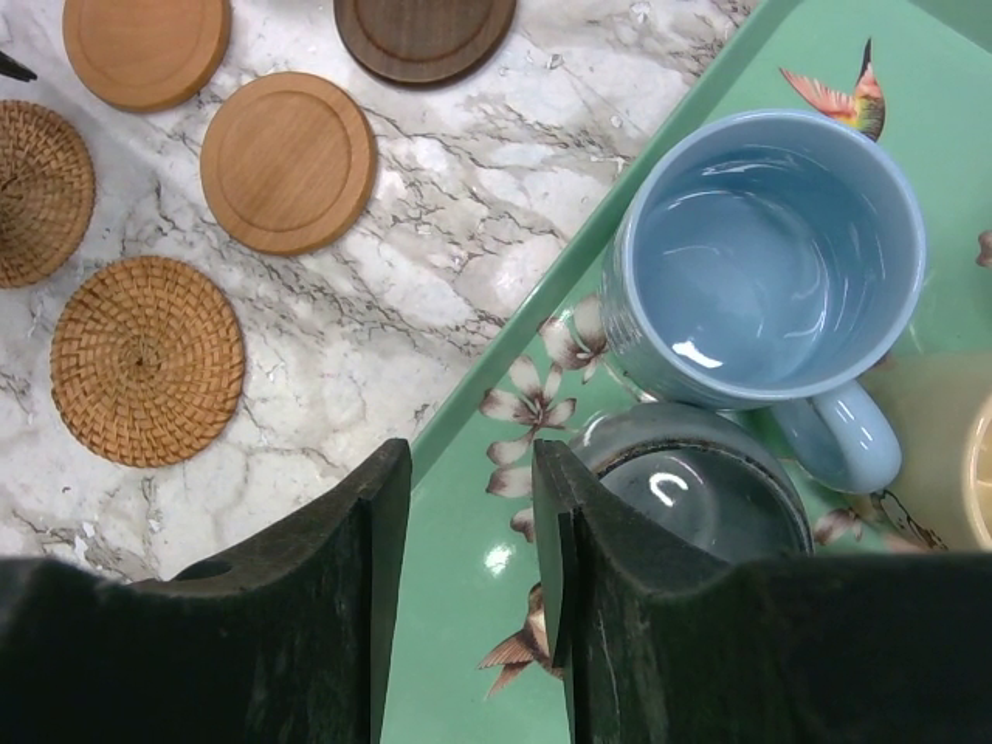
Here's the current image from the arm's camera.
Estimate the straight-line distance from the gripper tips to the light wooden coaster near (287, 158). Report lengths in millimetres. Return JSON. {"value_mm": 217}
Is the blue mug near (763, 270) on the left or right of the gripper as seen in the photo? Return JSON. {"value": "right"}
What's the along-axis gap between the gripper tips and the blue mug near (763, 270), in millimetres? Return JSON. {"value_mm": 120}
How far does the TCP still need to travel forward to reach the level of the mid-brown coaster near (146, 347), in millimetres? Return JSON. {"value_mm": 128}
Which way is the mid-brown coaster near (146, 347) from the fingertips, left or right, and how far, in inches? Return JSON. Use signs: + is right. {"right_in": -6.7}
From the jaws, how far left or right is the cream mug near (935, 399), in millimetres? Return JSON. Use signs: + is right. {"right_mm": 147}
